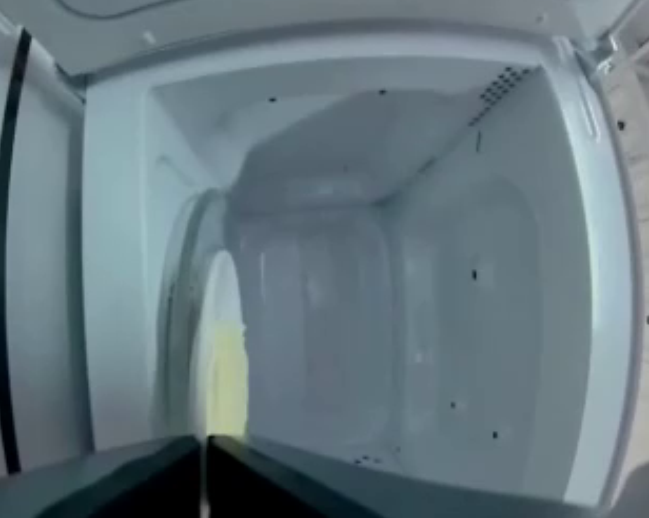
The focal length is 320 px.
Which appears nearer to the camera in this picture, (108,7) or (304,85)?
(108,7)

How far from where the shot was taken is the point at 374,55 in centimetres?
12.4

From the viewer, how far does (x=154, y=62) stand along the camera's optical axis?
114mm

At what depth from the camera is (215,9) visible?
3.69 inches

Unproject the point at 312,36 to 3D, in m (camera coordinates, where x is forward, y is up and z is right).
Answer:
(0.119, 0.090, 0.001)

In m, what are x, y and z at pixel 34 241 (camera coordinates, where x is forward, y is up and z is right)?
(0.105, 0.011, -0.129)

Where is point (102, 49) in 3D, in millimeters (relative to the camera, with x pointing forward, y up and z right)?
(93, 87, -80)

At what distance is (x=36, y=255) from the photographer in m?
0.106

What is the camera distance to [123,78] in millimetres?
113

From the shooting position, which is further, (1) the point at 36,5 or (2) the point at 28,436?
(2) the point at 28,436

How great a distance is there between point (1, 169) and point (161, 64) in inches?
3.37

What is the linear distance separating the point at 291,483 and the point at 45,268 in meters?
0.140

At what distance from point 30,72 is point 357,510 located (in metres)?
0.206

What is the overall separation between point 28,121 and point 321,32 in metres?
0.137

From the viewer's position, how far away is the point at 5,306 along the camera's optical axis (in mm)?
87

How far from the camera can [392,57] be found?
0.126 meters

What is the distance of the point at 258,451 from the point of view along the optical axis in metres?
0.086

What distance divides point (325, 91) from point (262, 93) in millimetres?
29

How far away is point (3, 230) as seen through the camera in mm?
88

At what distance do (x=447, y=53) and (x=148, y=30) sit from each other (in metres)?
0.118
